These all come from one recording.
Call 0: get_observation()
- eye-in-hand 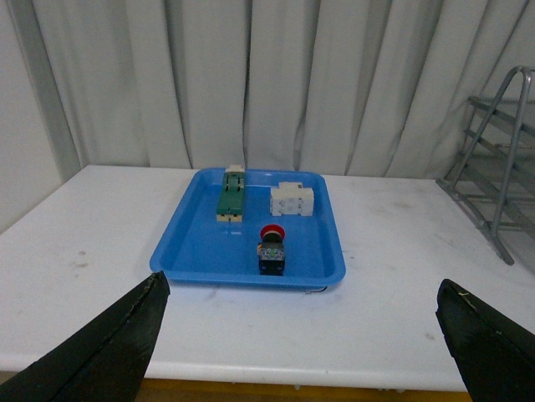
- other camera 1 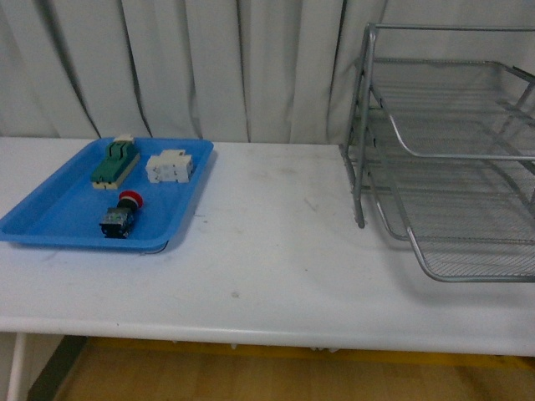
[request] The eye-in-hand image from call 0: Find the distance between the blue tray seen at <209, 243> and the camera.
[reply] Its depth is about 526 mm.
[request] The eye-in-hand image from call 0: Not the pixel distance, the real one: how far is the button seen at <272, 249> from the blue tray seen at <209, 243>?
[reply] My estimate is 114 mm.
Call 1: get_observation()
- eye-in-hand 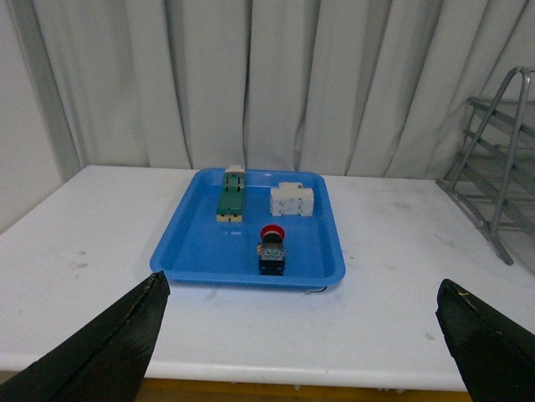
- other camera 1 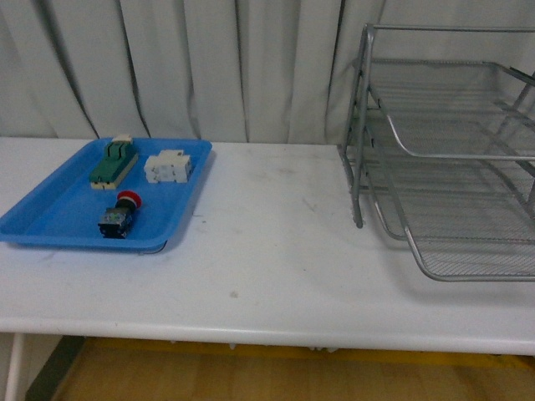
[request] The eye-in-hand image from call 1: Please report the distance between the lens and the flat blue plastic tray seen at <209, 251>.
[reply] Around 509 mm.
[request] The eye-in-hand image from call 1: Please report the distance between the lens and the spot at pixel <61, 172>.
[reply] The camera is 682 mm from the spot at pixel <61, 172>.
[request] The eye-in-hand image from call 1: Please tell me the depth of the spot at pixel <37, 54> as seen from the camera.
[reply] That's 598 mm.
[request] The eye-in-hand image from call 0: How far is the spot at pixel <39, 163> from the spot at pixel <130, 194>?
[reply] 172 mm
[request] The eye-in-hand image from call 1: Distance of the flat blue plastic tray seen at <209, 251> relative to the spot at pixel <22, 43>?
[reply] The distance is about 480 mm.
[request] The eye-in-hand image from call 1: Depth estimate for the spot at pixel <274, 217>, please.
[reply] 596 mm or so.
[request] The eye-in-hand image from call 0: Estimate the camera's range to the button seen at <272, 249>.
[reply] The depth is 466 mm.
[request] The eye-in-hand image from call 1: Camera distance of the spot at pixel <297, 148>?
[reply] Roughly 717 mm from the viewpoint.
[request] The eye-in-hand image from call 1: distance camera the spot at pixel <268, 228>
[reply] I'd say 506 mm.
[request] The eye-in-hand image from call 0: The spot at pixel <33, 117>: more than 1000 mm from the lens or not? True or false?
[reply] false
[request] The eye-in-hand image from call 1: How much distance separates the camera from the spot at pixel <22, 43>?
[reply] The spot at pixel <22, 43> sits about 564 mm away.
